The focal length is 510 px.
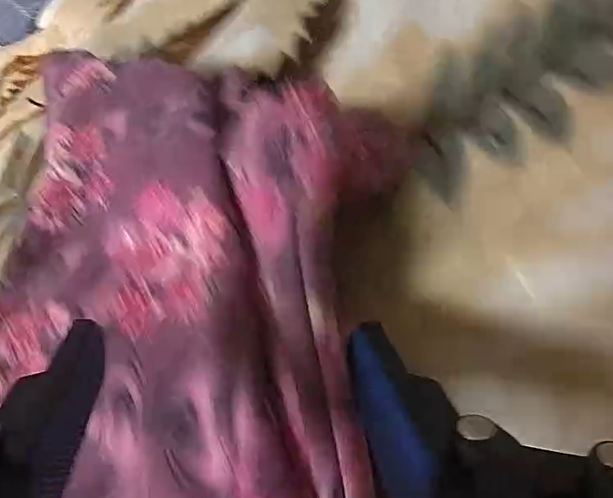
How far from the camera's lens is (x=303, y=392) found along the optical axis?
0.125m

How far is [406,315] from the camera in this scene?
0.147 metres

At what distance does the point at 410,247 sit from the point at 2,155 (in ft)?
1.213

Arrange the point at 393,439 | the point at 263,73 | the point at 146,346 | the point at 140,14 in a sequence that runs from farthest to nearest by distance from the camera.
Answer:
1. the point at 140,14
2. the point at 263,73
3. the point at 146,346
4. the point at 393,439

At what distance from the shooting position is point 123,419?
0.141 meters

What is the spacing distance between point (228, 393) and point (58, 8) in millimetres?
355

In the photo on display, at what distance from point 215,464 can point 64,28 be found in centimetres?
35.3

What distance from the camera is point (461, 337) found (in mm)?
137

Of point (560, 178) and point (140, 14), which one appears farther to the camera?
point (140, 14)

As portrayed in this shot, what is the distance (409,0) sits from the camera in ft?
0.596

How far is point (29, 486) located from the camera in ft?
0.222

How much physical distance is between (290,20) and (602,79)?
15.3cm

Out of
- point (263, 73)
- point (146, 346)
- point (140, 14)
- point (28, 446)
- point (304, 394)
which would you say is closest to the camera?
point (28, 446)

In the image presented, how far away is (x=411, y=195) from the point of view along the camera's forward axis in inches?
6.29

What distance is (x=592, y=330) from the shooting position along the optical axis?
0.118 metres

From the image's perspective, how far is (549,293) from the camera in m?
0.126

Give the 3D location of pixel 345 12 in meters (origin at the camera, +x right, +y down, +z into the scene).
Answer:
(0.020, -0.103, 0.206)

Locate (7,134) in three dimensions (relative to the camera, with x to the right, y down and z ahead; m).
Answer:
(-0.257, -0.096, 0.375)

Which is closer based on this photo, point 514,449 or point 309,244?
point 514,449

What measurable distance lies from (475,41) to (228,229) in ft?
0.352

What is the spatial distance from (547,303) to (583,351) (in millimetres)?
17

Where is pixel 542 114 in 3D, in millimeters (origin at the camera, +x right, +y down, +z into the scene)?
(73, -38, 139)

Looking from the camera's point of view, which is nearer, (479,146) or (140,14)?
(479,146)
